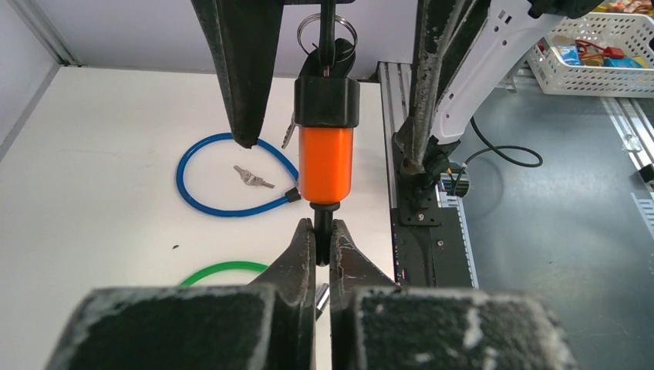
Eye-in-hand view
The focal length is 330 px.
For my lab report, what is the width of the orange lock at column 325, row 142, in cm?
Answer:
1.8 cm.
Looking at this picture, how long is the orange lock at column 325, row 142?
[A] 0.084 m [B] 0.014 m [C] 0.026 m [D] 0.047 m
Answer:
C
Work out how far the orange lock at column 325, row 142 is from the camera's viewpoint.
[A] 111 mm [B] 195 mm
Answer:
A
